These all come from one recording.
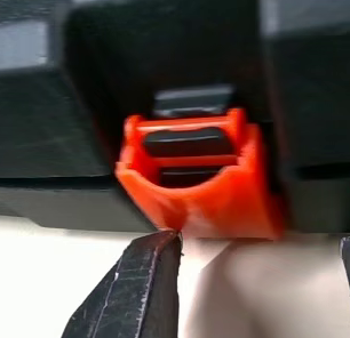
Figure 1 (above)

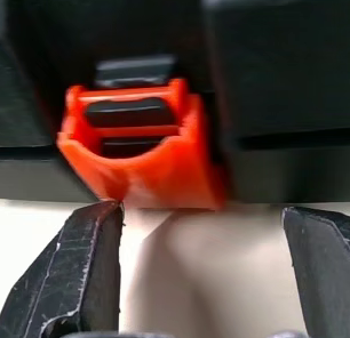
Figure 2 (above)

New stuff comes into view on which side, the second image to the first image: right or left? Left
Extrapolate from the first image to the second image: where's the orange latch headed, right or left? Left
